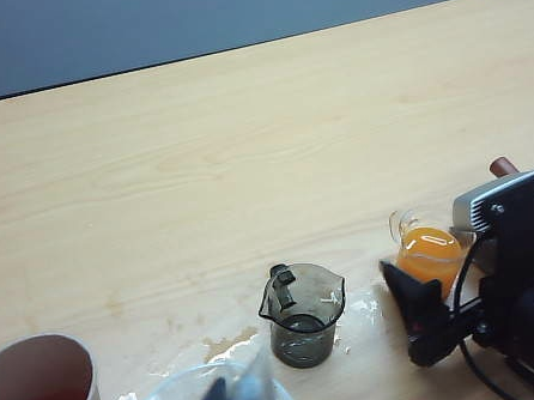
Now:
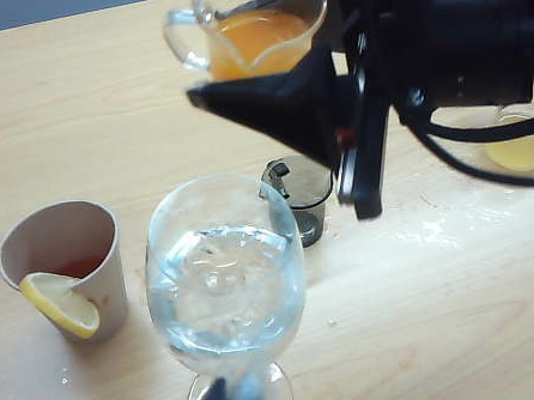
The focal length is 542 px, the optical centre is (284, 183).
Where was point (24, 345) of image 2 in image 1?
out of view
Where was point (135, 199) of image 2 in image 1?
[123, 305]
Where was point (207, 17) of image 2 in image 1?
moved
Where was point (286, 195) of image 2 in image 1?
[292, 302]
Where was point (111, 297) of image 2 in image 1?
out of view
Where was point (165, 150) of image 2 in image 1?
[158, 244]
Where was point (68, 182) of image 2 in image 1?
[49, 284]
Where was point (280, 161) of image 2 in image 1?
[285, 267]
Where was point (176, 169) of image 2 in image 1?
[169, 267]
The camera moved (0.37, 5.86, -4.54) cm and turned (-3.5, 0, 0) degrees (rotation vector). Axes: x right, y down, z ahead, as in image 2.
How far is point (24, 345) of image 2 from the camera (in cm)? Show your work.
Same point in image 1: out of view, so can't triangulate
Depth by eye ≈ 40.9 cm
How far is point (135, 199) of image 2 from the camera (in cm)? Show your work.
Same point in image 1: (123, 305)
Lens distortion: small
With the camera's turn undone = (123, 305) rotated by (3.5, 0, 0) degrees = (125, 271)
Shift in y = 271 - 199 = 72 px
Pixels from centre = 271 - 183 = 88 px
Depth = (focal length × move down - pixels from centre × move ahead) / shift = (542 × 5.86 - 88 × (-4.54)) / 72 = (3176.12 - (-399.52)) / 72 = 3575.64 / 72 = 49.7 cm
